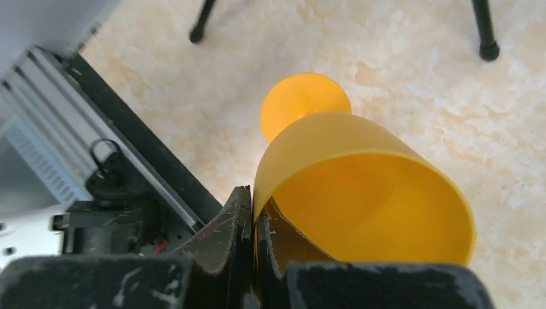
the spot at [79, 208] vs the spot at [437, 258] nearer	The spot at [437, 258]
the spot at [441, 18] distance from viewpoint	37.8 cm
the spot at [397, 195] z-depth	15.5 cm
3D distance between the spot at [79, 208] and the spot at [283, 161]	25.3 cm
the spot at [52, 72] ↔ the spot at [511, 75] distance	60.3 cm
